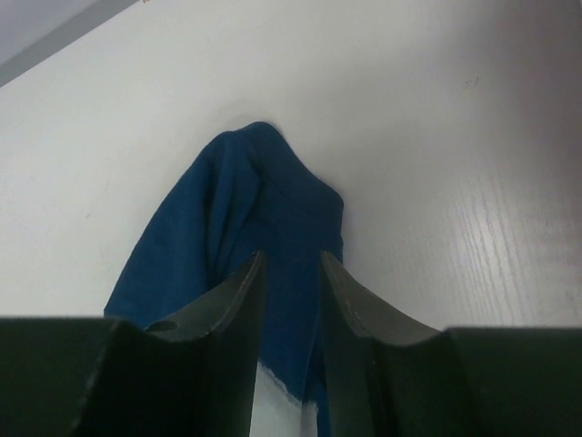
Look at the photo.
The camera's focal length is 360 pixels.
(1) Please determine how far apart the surface at (145, 123) and the surface at (114, 141) are. Tell me briefly.
Solution: 0.036 m
(2) depth from camera for the surface at (350, 383)
Answer in a sentence.
Solution: The camera is 0.066 m from the surface at (350, 383).
(3) Find the depth of the surface at (216, 388). Tell me briefly.
Solution: 0.060 m.
(4) Along the viewing direction, how far away is the surface at (145, 123)? Tell me briefly.
Solution: 0.267 m, roughly.
(5) From this vantage point, how far off is the surface at (498, 304)? Tell me briefly.
Solution: Approximately 0.188 m.
